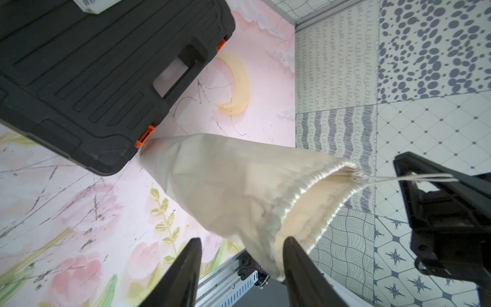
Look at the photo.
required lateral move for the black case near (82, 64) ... left
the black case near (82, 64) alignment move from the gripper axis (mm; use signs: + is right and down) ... [-184, -80]
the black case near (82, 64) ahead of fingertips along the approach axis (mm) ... 156
